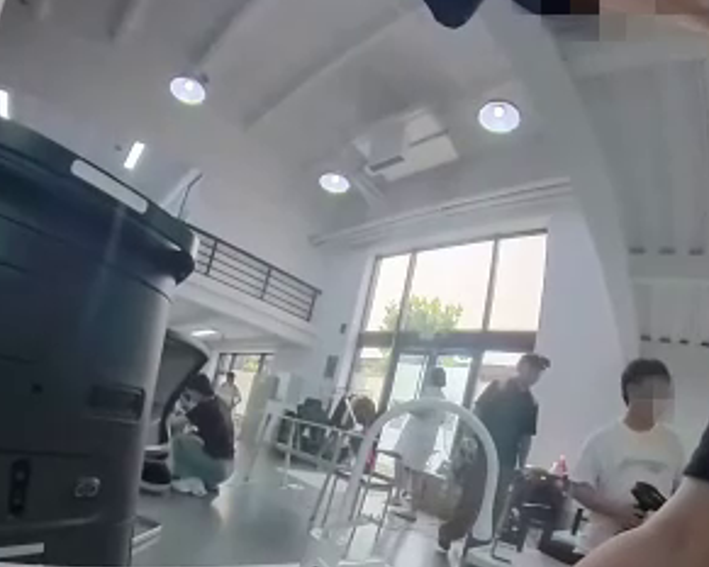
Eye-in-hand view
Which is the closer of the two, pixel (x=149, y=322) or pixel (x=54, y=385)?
pixel (x=54, y=385)
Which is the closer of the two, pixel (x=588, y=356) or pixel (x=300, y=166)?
pixel (x=588, y=356)
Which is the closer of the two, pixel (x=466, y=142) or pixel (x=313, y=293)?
pixel (x=466, y=142)
